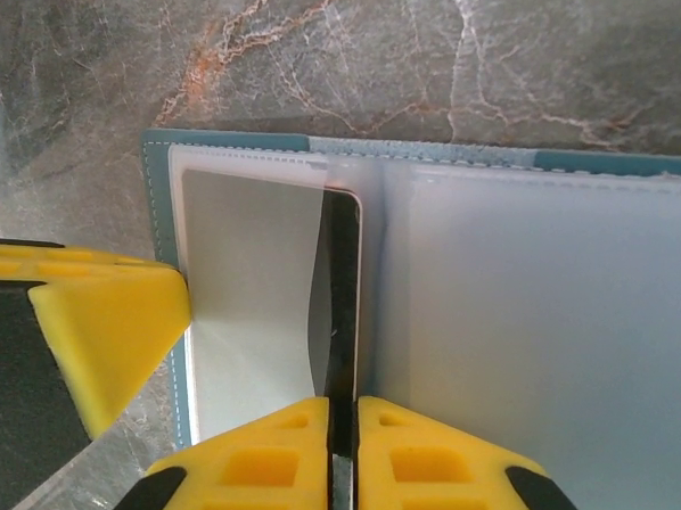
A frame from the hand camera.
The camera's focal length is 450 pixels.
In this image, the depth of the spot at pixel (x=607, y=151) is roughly 64 millimetres.
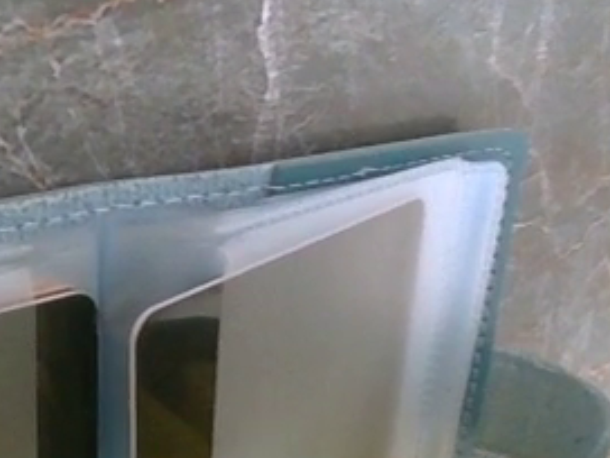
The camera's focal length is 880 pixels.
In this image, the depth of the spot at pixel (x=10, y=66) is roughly 85 millimetres.
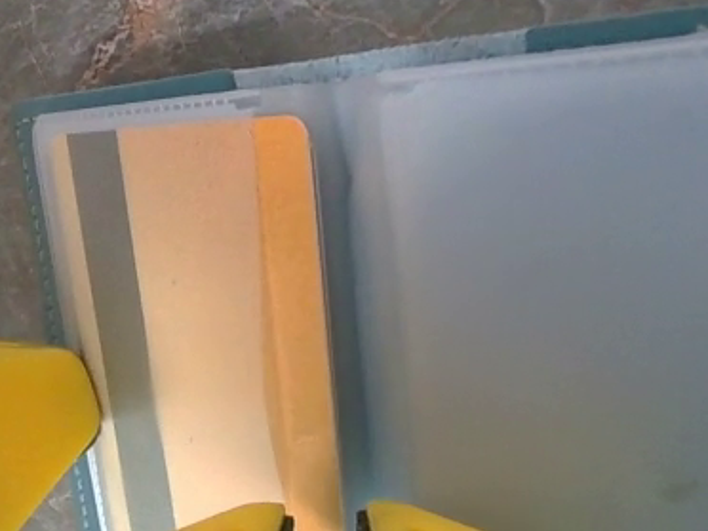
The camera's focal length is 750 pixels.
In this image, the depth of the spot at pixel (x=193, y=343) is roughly 113 millimetres.
